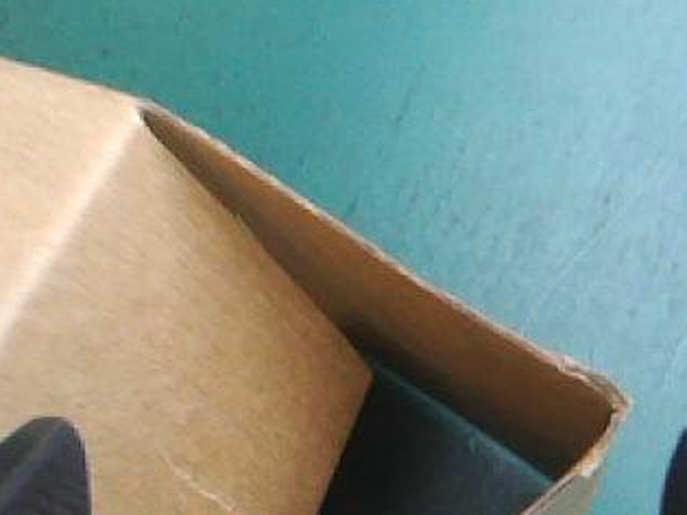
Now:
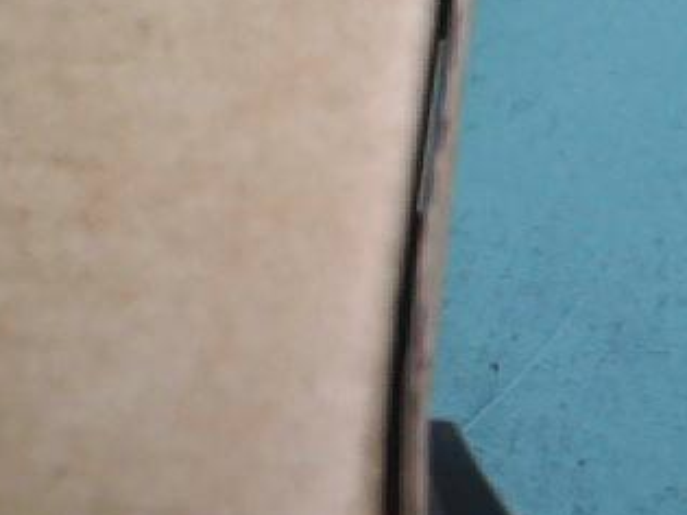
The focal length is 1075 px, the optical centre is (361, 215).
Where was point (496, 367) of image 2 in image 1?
[608, 200]
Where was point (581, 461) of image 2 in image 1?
[673, 263]
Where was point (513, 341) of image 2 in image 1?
[619, 179]
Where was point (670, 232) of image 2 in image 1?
out of view
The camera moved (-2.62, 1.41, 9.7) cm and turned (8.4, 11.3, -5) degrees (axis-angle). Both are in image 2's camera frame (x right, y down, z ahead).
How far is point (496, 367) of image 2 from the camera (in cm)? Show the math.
In image 1: (608, 200)
Lens distortion: small
Corrected for the turn = (608, 200) rotated by (-8.4, -11.3, 5) degrees = (387, 369)
Parallax in x = 387 - 496 = -109 px
Pixels from centre = 387 - 361 = 26 px
Depth = (focal length × move right - pixels from centre × move ahead) / parallax = (1075 × (-2.62) - 26 × 9.7) / (-109) = (-2816.5 - 252.2) / (-109) = -3068.7 / (-109) = 28.2 cm
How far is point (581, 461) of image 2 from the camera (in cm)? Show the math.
In image 1: (673, 263)
Lens distortion: small
Corrected for the turn = (673, 263) rotated by (-8.4, -11.3, 5) degrees = (444, 436)
Parallax in x = 444 - 581 = -137 px
Pixels from centre = 444 - 361 = 83 px
Depth = (focal length × move right - pixels from centre × move ahead) / parallax = (1075 × (-2.62) - 83 × 9.7) / (-137) = (-2816.5 - 805.1) / (-137) = -3621.6 / (-137) = 26.4 cm
